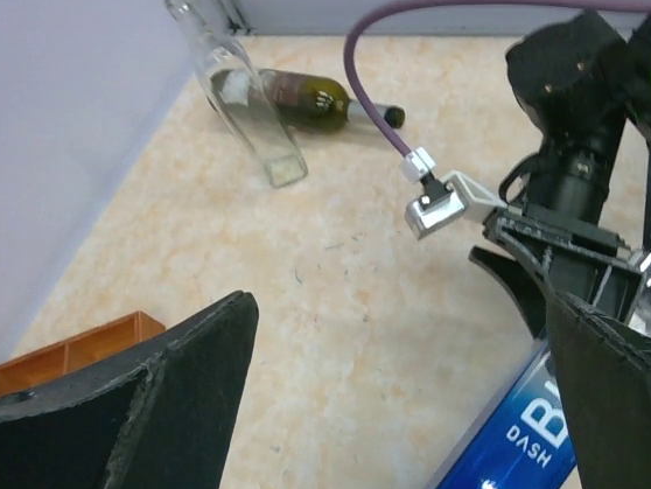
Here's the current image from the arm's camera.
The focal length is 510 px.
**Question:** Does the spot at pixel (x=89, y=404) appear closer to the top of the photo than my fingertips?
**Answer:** no

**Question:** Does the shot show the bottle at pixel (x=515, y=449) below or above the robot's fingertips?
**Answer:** below

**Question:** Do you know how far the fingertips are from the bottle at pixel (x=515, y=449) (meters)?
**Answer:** 0.239 m

